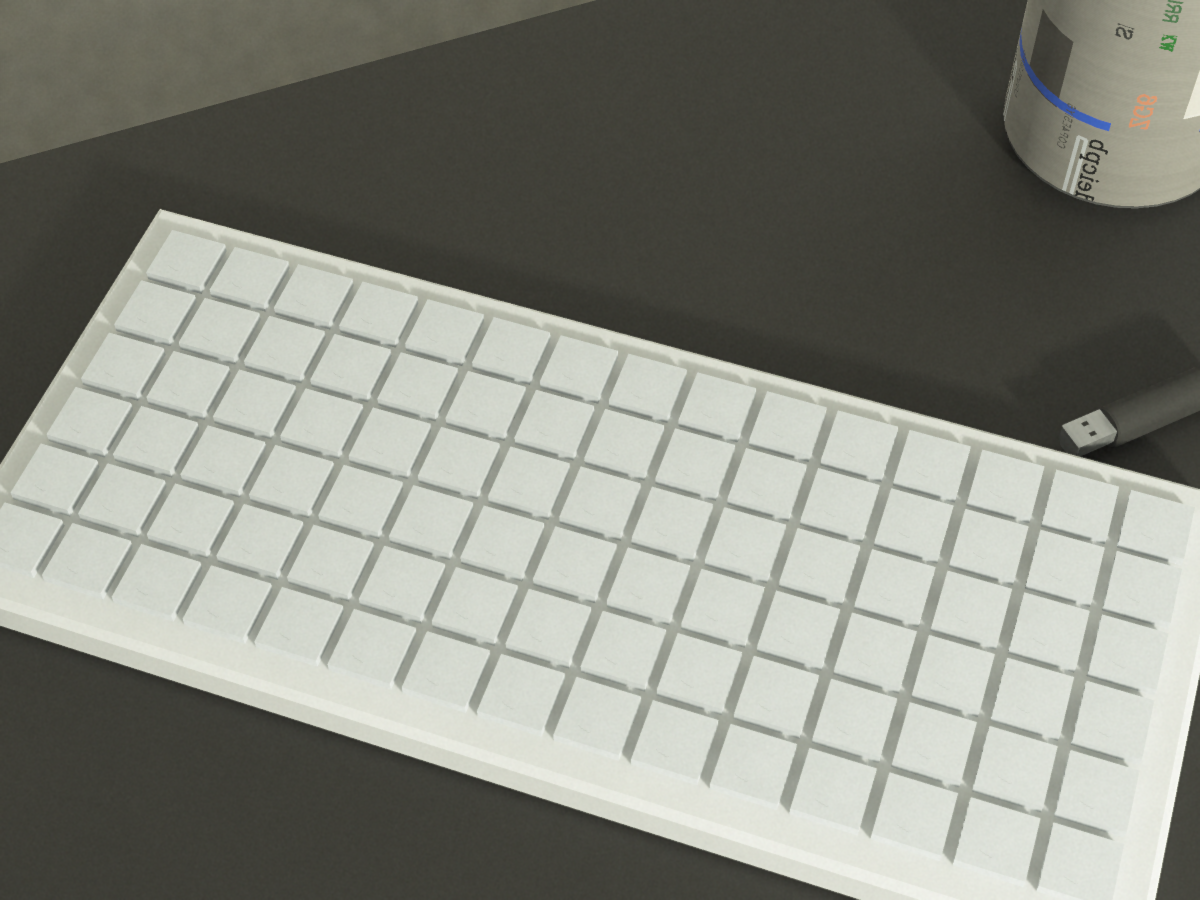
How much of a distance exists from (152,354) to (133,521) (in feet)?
0.172

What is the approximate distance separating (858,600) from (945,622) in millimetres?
21

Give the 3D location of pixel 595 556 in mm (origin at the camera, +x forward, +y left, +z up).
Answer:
(489, 1, -26)

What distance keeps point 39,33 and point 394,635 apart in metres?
0.379

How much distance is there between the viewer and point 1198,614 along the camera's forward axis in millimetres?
483

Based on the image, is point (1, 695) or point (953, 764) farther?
point (1, 695)

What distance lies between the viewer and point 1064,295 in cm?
55.7

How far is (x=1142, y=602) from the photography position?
48.1 centimetres

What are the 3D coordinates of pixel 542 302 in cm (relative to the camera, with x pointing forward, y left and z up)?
(55.7, 1.6, 4.1)

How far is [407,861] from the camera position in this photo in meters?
0.462

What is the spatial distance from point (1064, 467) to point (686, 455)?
3.79 inches

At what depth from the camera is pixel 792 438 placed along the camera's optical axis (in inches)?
20.05

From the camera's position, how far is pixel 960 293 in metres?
0.558

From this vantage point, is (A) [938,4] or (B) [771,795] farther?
(A) [938,4]

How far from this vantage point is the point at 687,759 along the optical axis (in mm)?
458

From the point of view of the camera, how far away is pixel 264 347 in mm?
527

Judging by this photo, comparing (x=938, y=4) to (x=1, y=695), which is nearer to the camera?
(x=1, y=695)
